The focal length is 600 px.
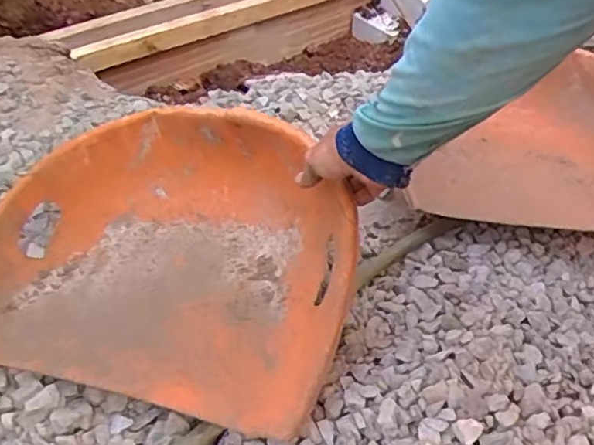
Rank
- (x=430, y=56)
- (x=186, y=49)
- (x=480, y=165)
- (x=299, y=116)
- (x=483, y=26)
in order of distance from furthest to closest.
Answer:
1. (x=186, y=49)
2. (x=299, y=116)
3. (x=480, y=165)
4. (x=430, y=56)
5. (x=483, y=26)

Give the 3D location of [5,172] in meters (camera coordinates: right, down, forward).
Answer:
(-0.424, -0.072, 0.869)

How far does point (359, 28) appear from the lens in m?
2.122

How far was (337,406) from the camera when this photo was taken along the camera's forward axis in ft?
1.923

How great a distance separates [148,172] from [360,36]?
1.459 m

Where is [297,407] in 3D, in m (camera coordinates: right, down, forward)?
(0.000, 0.169, 0.543)

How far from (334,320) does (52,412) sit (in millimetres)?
280

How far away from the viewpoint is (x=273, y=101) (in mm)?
1075

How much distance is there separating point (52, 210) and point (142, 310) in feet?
0.771

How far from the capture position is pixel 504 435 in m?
0.553

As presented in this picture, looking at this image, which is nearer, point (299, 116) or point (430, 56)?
point (430, 56)

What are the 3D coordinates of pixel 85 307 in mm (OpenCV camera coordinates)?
(-228, 92, 643)

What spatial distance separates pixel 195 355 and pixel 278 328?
9.4 cm

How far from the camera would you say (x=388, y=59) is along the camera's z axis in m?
1.985

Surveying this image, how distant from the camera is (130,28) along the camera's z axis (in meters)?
1.669

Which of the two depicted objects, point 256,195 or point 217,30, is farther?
point 217,30

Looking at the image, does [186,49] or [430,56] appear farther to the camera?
[186,49]

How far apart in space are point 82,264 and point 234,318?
211 millimetres

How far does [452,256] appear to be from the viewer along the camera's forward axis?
0.792 meters

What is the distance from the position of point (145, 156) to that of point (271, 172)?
0.181 meters

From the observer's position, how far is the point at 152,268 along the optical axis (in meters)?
0.724

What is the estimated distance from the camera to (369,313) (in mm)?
716

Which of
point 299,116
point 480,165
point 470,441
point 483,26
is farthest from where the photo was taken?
point 299,116
